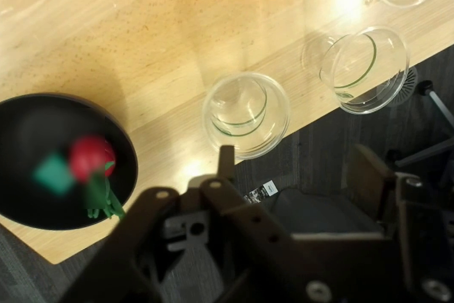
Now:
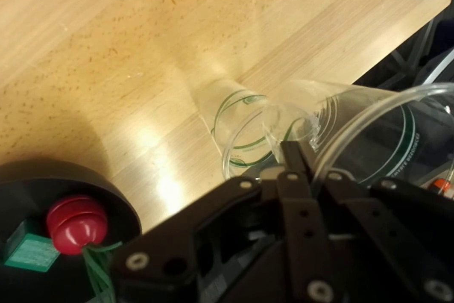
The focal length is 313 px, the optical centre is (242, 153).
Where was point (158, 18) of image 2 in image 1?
[182, 9]
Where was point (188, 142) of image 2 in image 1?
[194, 117]
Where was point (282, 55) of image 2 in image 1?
[285, 58]
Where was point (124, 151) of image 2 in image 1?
[141, 112]
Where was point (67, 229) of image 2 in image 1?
[83, 157]
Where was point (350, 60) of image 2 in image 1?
[352, 75]
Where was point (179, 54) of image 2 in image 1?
[196, 39]
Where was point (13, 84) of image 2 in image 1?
[72, 39]
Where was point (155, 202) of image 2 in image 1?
[160, 165]
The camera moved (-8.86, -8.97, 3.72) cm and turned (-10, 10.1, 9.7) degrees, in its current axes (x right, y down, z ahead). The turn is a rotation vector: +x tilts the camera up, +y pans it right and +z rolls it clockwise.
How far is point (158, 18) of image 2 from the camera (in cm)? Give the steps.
Same point in image 1: (182, 9)
Lens distortion: small
Corrected for the turn = (182, 9) rotated by (10, -10.1, -9.7) degrees = (79, -56)
Disparity in x = 79 - 158 = -79 px
Pixels from centre = 79 - 242 = -163 px
Depth = (focal length * move right - pixels from centre * move ahead) / disparity = (313 * (-8.86) - (-163) * 3.72) / (-79) = (-2773.18 - (-606.36)) / (-79) = -2166.82 / (-79) = 27.4 cm
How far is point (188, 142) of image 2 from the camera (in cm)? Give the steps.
Same point in image 1: (194, 117)
Lens distortion: small
Corrected for the turn = (194, 117) rotated by (10, -10.1, -9.7) degrees = (122, 71)
Disparity in y = 71 - 142 = -71 px
Pixels from centre = 71 - 153 = -82 px
Depth = (focal length * move down - pixels from centre * move ahead) / disparity = (313 * (-8.97) - (-82) * 3.72) / (-71) = (-2807.61 - (-305.04)) / (-71) = -2502.57 / (-71) = 35.2 cm
